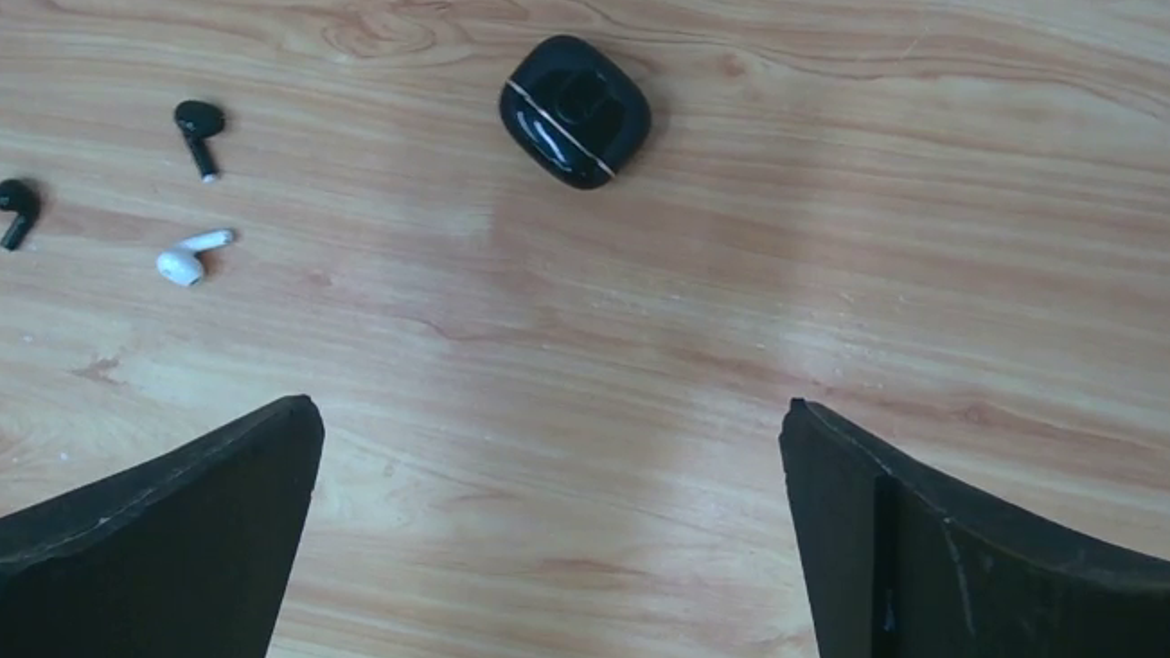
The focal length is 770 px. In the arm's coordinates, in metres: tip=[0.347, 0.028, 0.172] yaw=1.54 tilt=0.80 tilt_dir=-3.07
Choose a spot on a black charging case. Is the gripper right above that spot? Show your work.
Black charging case: at (576, 110)
Going straight down, the gripper lands at: (601, 341)
Offset right in the image: about -0.007 m
Offset up in the image: about 0.085 m
Image right, in the arm's axes = (cos(yaw), sin(yaw)) = (cos(1.54), sin(1.54)) = (0.031, 1.000)
Image up, in the arm's axes = (-sin(yaw), cos(yaw)) = (-1.000, 0.031)
Move = offset right * image right + offset up * image up = -0.007 * (0.031, 1.000) + 0.085 * (-1.000, 0.031) = (-0.085, -0.004) m
Target = tip + move = (0.347, 0.028) + (-0.085, -0.004) = (0.262, 0.024) m
Distance to move = sqrt((-0.085)^2 + (-0.004)^2) = 0.085 m
Lined up (within 0.02 m)? 0.085 >= 0.02, so no
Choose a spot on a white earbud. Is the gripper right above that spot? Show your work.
White earbud: at (178, 266)
Going straight down, the gripper lands at: (601, 341)
Offset right in the image: about -0.173 m
Offset up in the image: about 0.031 m
Image right, in the arm's axes = (cos(yaw), sin(yaw)) = (cos(1.54), sin(1.54)) = (0.031, 1.000)
Image up, in the arm's axes = (-sin(yaw), cos(yaw)) = (-1.000, 0.031)
Move = offset right * image right + offset up * image up = -0.173 * (0.031, 1.000) + 0.031 * (-1.000, 0.031) = (-0.036, -0.172) m
Target = tip + move = (0.347, 0.028) + (-0.036, -0.172) = (0.311, -0.144) m
Distance to move = sqrt((-0.036)^2 + (-0.172)^2) = 0.176 m
Lined up (within 0.02 m)? 0.176 >= 0.02, so no
